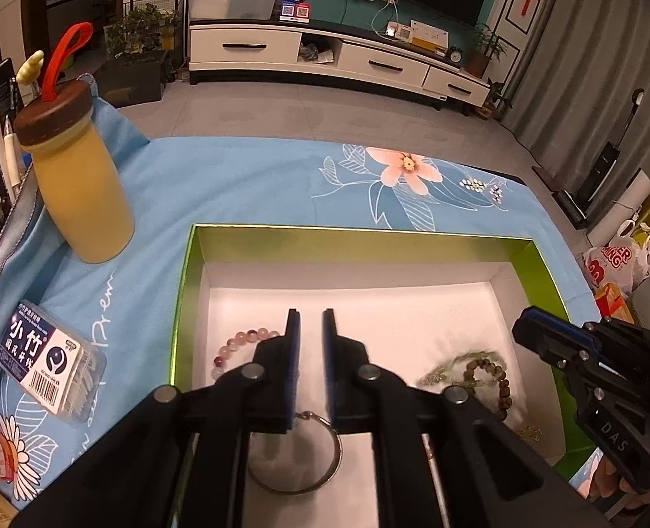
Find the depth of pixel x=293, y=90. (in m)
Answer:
1.378
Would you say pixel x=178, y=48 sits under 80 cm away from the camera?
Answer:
no
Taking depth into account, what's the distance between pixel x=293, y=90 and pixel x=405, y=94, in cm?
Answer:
78.4
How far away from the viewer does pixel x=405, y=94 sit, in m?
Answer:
1.611
